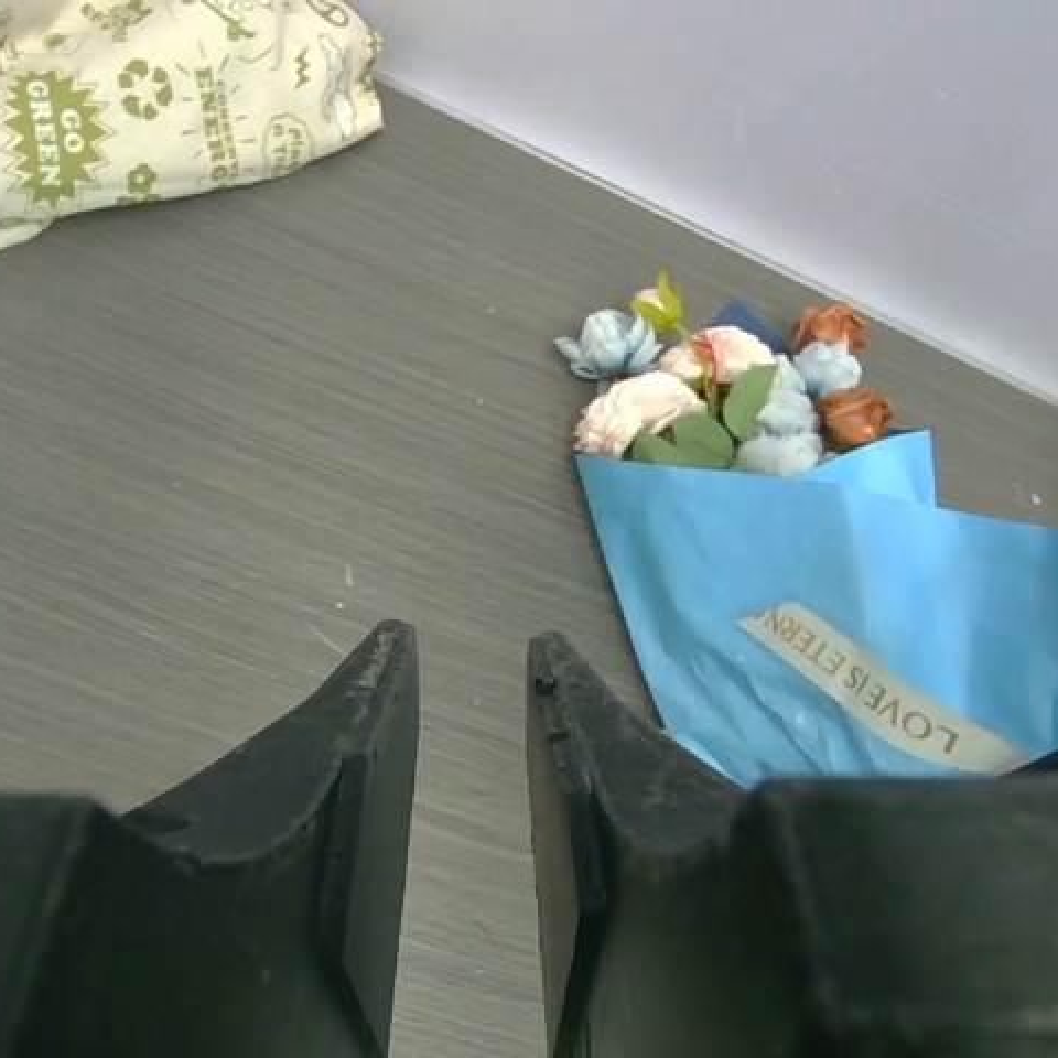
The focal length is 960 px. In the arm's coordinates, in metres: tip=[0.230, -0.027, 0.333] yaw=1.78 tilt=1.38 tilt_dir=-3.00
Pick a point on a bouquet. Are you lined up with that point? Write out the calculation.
Bouquet: pixel (876, 633)
Spot straight below the gripper: (229, 904)
Offset right in the picture ≈ 0.249 m
Offset up in the picture ≈ 0.105 m
Picture right, in the arm's axes = (cos(yaw), sin(yaw)) = (cos(1.78), sin(1.78)) = (-0.208, 0.978)
Picture up, in the arm's axes = (-sin(yaw), cos(yaw)) = (-0.978, -0.208)
Move = offset right × picture right + offset up × picture up = 0.249 × (-0.208, 0.978) + 0.105 × (-0.978, -0.208) = (-0.154, 0.222) m
New position = tip + move = (0.230, -0.027) + (-0.154, 0.222) = (0.076, 0.195) m
Length of the move = √((-0.154)² + 0.222²) = 0.270 m
Lined up (within 0.02 m)? 0.270 ≥ 0.02, so no
